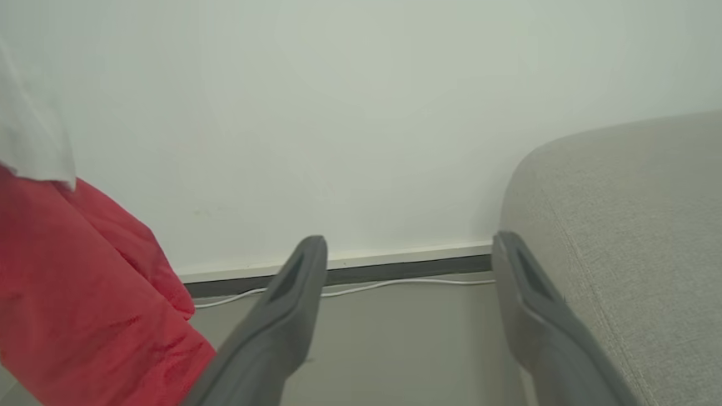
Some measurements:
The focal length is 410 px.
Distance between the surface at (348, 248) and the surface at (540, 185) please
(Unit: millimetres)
489 millimetres
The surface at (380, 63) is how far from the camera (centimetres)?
65 centimetres
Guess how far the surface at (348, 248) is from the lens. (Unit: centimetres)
87 centimetres
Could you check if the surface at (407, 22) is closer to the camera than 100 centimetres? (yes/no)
yes
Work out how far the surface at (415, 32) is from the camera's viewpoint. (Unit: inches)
24 inches
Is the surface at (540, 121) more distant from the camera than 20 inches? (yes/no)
yes
